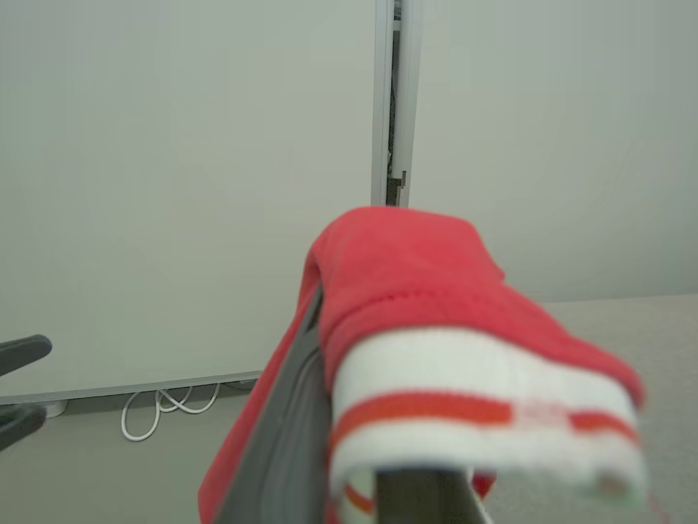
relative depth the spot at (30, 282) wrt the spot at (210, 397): -19.6 centimetres
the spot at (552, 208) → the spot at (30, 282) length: 102.8 centimetres
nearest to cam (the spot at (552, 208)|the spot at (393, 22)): the spot at (393, 22)
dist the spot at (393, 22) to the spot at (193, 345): 70.8 centimetres
